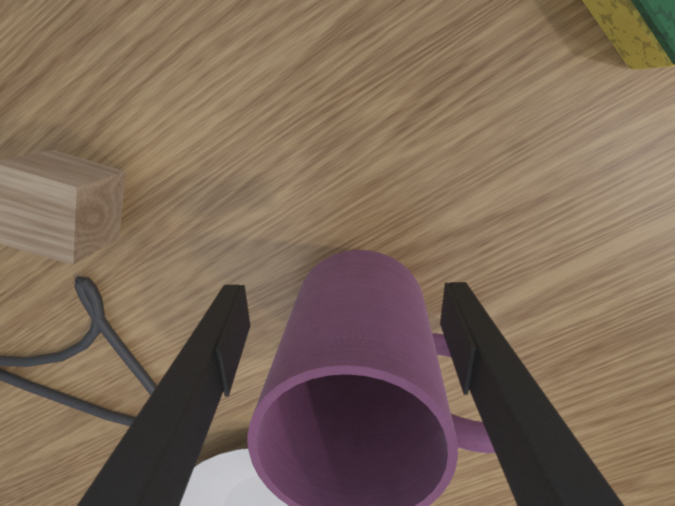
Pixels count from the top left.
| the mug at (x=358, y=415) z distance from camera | 0.187 metres |
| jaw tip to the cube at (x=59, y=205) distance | 0.132 metres |
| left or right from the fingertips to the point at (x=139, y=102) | left |
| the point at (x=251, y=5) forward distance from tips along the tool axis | 0.103 metres |
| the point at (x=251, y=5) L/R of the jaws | left |
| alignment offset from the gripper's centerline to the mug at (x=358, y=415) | right by 0.007 metres, then down by 0.086 metres |
